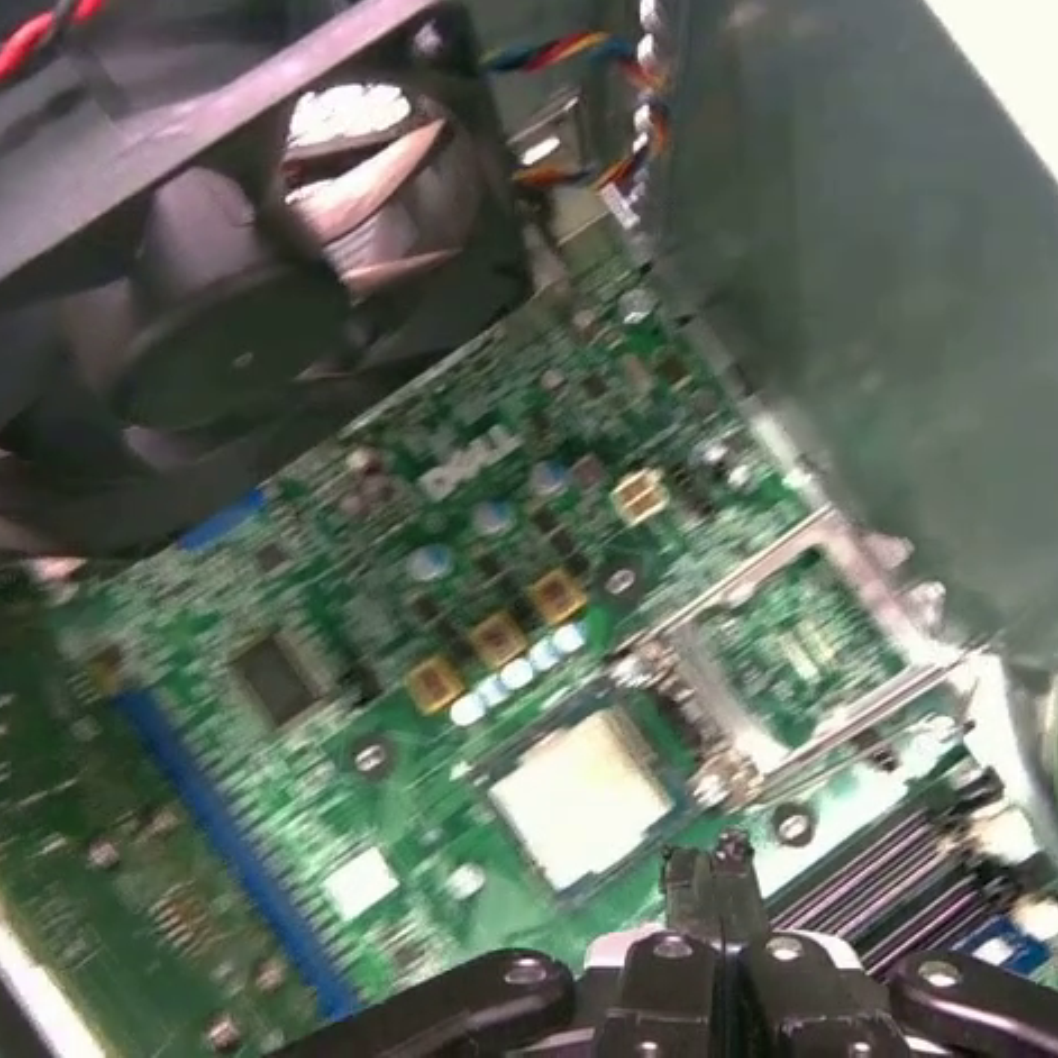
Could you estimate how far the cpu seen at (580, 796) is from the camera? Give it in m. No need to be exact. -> Estimated at 0.22m.
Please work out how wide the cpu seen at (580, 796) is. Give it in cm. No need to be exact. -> 4cm wide.
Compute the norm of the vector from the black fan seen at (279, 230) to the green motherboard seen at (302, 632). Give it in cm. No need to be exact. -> roughly 13cm
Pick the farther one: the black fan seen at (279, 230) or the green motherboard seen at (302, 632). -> The farther one is the green motherboard.
